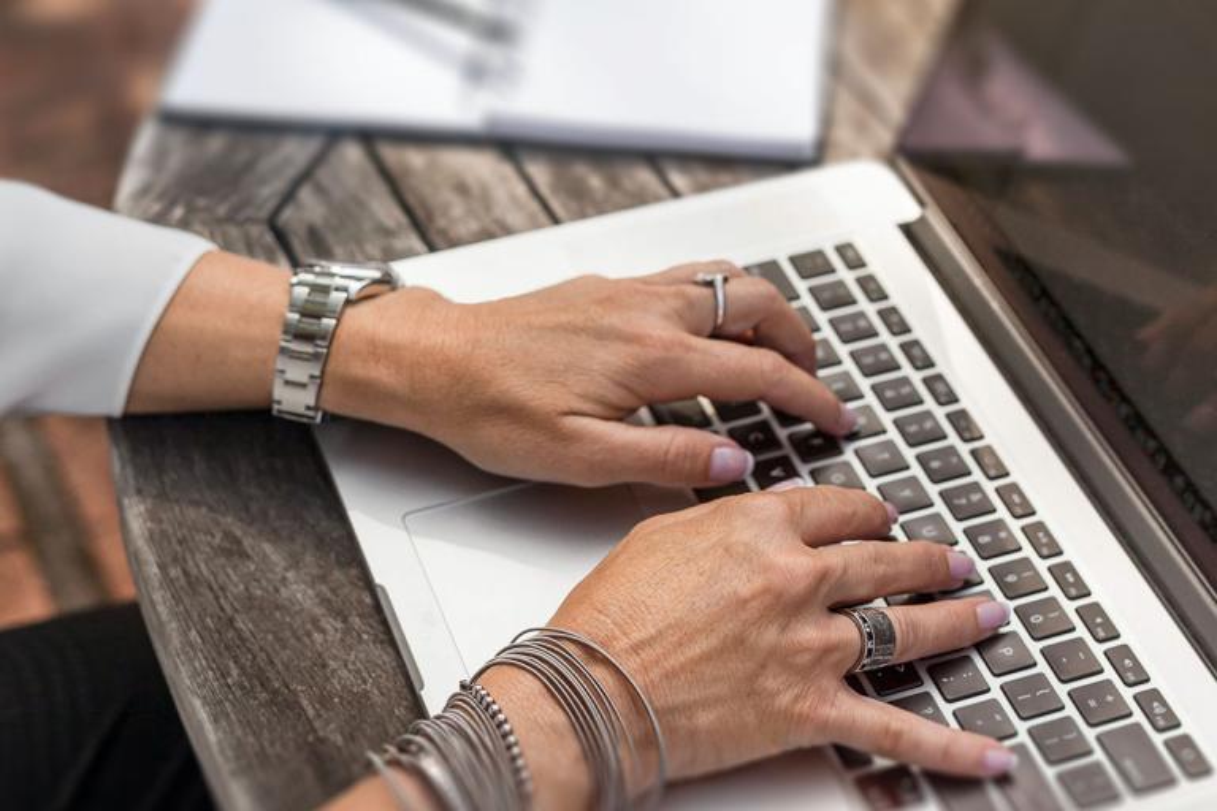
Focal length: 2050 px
**The laptop trackpad is how far from the camera?**
around 630 mm

**The keyboard key at x=1136, y=757 is how far from the camera?**
around 584 mm

**The spot at pixel x=308, y=517 is how far from the camera?**
around 646 mm

